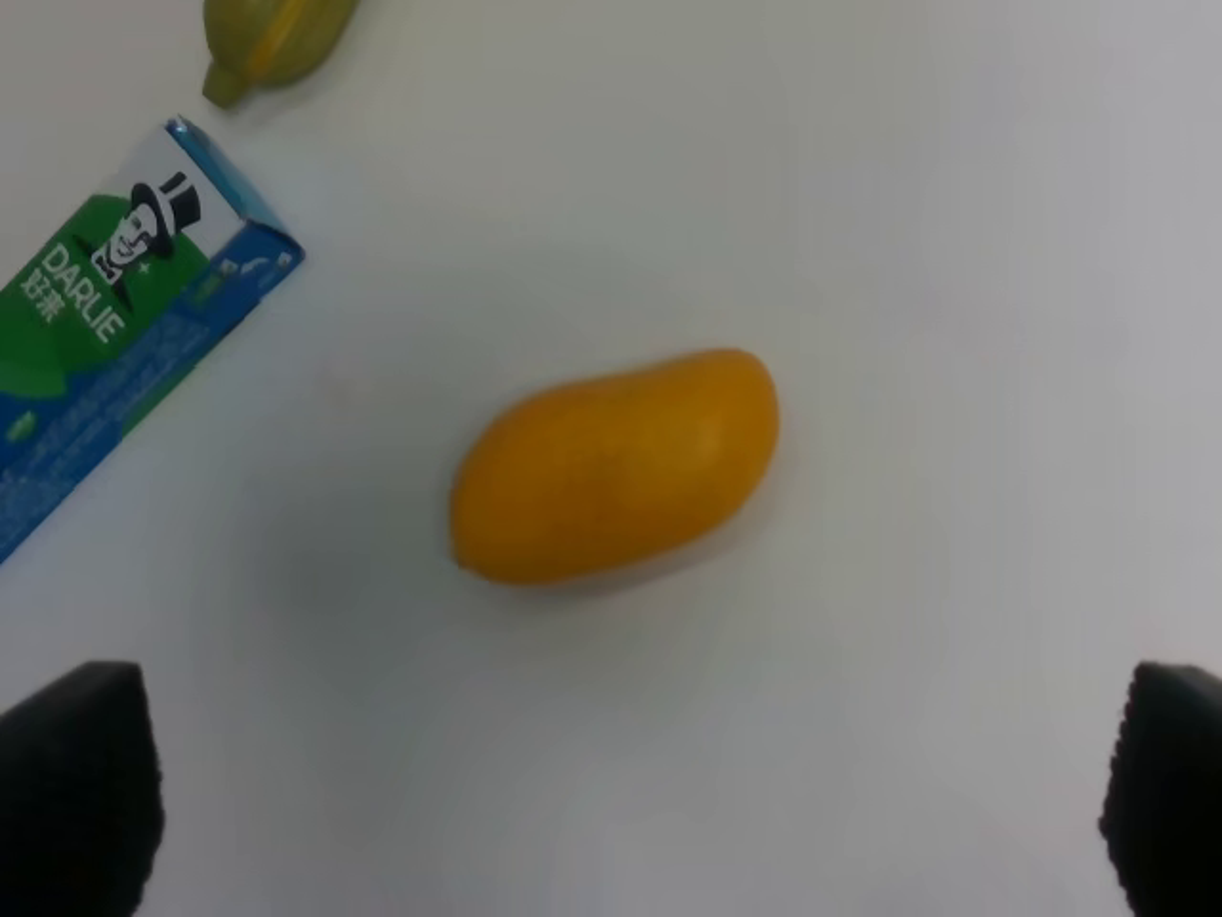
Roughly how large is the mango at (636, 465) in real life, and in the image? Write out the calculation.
Actual span ≈ 11.2 cm
Edge pixels: (449, 511), (778, 431)
Span in the image = √((778 − 449)² + (511 − 431)²) = 339 px
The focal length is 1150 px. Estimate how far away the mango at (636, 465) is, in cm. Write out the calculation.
Depth = focal length × actual span / span in the image = 1150 × 11.2 / 339 = 38.0 cm
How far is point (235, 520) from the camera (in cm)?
45.8
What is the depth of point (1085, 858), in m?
0.366
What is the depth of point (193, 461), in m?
0.466
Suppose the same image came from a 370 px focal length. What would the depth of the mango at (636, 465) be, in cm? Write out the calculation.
Depth = focal length × actual span / span in the image = 370 × 11.2 / 339 = 12.2 cm
